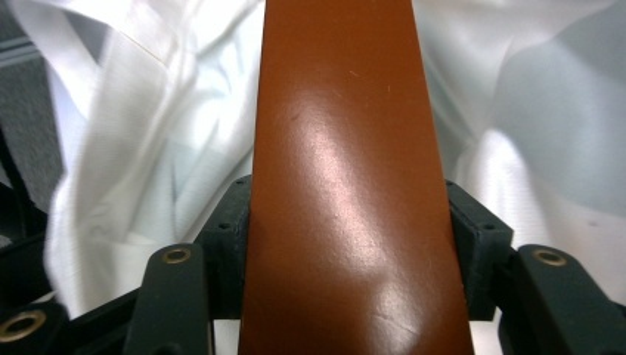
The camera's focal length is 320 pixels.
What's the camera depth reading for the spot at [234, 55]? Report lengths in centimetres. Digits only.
20.2
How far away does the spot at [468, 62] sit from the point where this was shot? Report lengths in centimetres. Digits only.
18.3
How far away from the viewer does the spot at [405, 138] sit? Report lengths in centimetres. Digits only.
9.0
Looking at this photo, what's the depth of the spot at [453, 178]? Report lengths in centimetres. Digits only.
18.5
